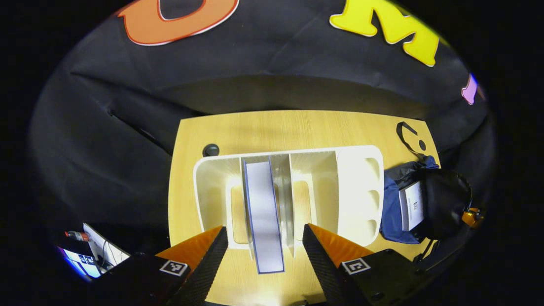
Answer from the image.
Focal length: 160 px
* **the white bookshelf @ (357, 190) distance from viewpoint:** 264mm.
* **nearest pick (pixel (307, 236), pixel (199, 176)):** Pixel (307, 236).
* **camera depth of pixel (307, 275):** 324mm.
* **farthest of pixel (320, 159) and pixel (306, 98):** Pixel (306, 98).
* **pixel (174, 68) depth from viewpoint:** 324mm.
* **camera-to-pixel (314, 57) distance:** 321mm.
